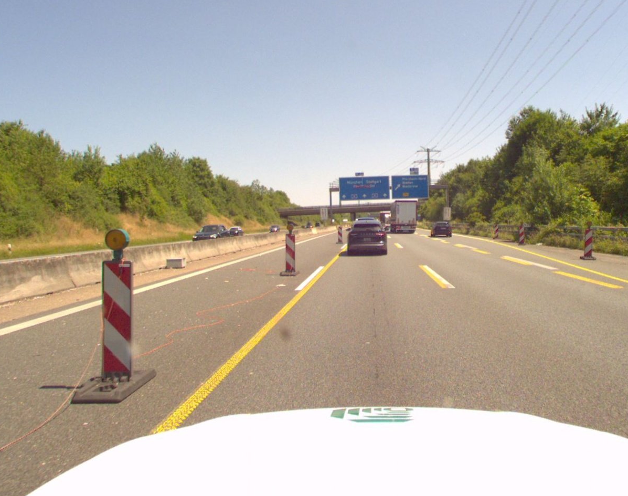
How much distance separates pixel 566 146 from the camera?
4705cm

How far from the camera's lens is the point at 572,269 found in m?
14.8

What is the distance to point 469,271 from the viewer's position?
15017mm

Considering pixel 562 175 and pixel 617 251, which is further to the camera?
pixel 562 175

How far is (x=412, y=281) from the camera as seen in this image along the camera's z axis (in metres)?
12.6

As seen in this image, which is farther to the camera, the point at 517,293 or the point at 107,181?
the point at 107,181

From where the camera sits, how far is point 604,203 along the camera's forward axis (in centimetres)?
3114

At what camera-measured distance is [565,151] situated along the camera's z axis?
1748 inches

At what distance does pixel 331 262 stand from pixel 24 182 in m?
41.9

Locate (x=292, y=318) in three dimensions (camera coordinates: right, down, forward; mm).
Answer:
(-286, 1085, 8208)

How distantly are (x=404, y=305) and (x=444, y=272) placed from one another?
5891 mm

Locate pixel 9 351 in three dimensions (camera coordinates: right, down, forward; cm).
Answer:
(-360, 121, 662)

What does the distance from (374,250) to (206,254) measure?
24.3ft

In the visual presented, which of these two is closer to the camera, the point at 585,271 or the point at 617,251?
the point at 585,271

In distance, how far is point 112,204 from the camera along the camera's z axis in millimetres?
65803

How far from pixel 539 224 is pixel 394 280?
73.0 ft

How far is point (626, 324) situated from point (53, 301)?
10542 millimetres

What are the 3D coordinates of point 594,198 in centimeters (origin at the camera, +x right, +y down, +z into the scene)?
(1671, -287, 2842)

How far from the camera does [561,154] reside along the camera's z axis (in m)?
48.1

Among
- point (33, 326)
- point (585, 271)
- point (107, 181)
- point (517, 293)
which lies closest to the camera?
point (33, 326)

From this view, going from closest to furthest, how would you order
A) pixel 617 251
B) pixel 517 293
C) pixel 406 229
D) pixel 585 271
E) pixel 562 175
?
pixel 517 293 < pixel 585 271 < pixel 617 251 < pixel 562 175 < pixel 406 229

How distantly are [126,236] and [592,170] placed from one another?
161ft

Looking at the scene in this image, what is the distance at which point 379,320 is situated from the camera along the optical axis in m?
7.64
